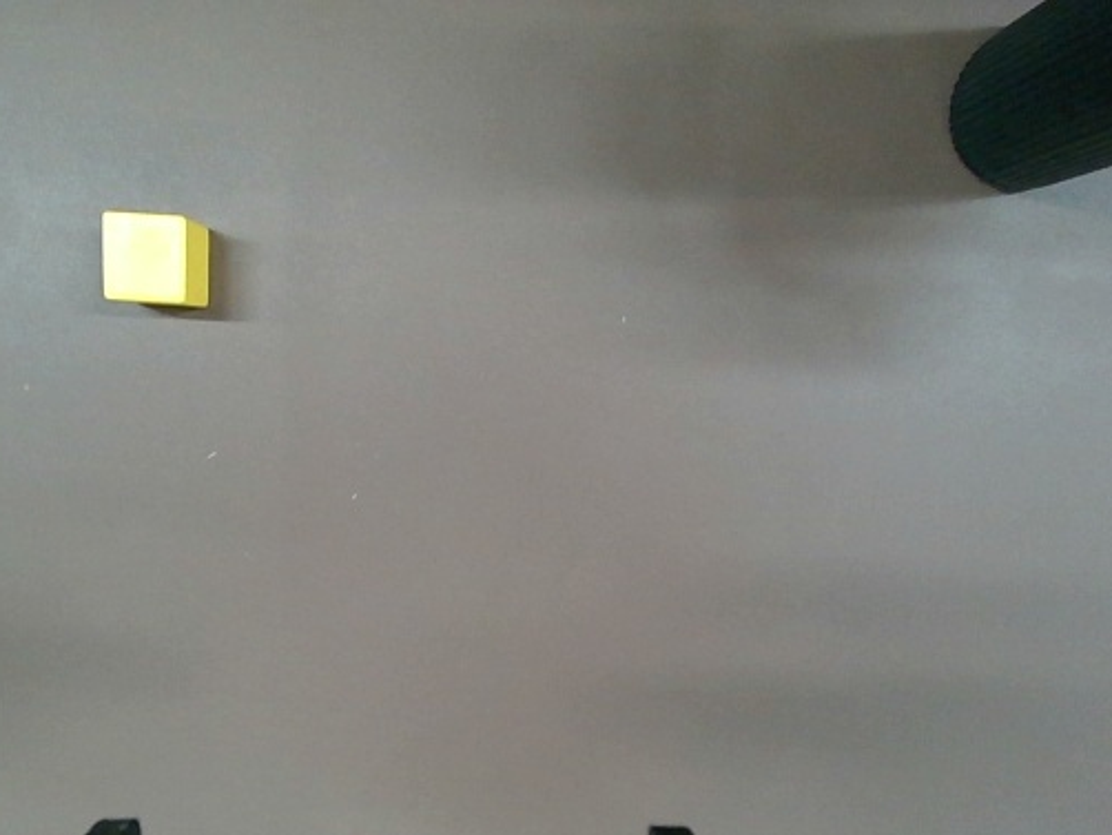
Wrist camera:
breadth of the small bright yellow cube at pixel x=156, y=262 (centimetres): 6.3
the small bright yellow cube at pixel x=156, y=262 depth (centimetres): 50.2
